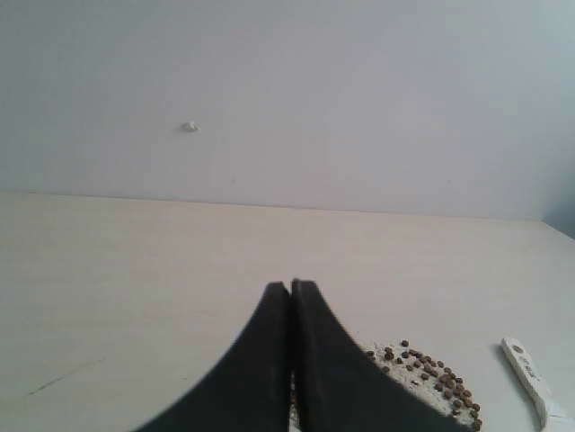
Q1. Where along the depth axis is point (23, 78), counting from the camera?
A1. 56.4 centimeters

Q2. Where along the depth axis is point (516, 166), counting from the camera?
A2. 89.5 centimeters

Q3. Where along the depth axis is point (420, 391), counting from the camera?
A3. 44.5 centimeters

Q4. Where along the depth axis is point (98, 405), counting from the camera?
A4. 35.4 centimeters

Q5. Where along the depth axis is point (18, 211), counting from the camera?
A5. 58.7 centimeters

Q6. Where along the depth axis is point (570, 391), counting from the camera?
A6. 50.1 centimeters

